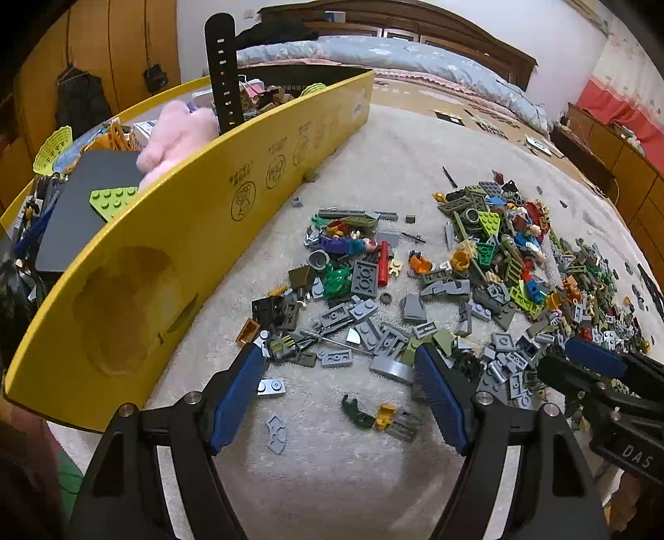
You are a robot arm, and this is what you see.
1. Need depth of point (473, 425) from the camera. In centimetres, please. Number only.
6.2
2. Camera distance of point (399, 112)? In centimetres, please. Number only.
44.1
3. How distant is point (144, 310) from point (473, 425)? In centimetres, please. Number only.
13.9
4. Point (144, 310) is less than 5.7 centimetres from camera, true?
No
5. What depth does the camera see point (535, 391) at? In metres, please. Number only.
0.117
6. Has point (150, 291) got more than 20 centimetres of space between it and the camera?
No
